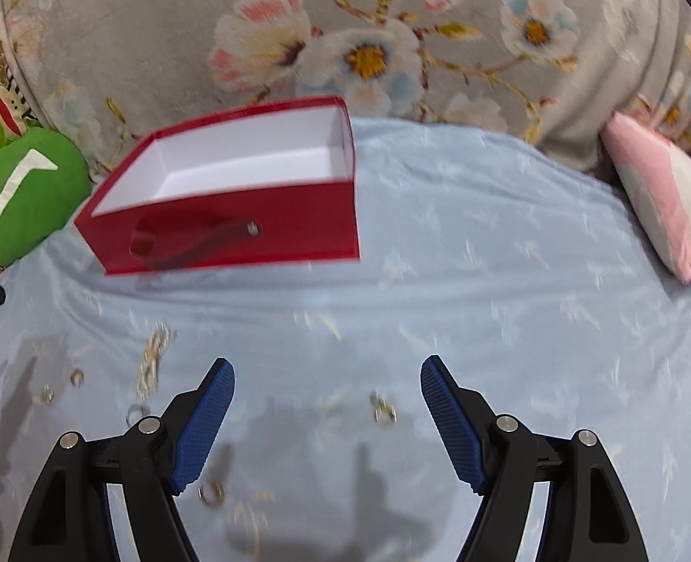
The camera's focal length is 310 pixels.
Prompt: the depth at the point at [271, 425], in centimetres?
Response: Looking through the camera, the point at [271, 425] is about 19.1 cm away.

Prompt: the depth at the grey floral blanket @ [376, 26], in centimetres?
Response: Looking through the camera, the grey floral blanket @ [376, 26] is about 35.2 cm away.

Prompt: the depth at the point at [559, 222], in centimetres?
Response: Looking through the camera, the point at [559, 222] is about 36.1 cm away.

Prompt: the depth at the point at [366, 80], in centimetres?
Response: Looking through the camera, the point at [366, 80] is about 43.3 cm away.

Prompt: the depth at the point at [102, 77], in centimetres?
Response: Looking through the camera, the point at [102, 77] is about 33.7 cm away.

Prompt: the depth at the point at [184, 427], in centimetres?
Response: Looking through the camera, the point at [184, 427] is about 6.8 cm away.

